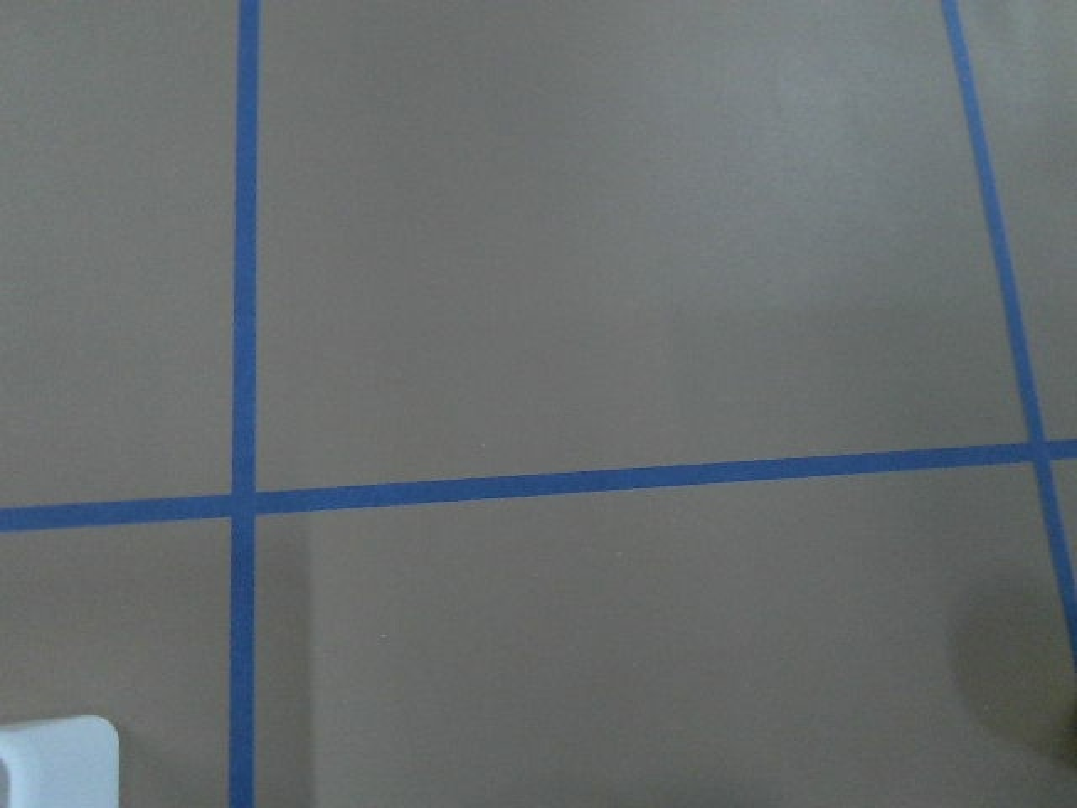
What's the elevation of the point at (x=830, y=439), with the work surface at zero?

Its height is 0 mm.

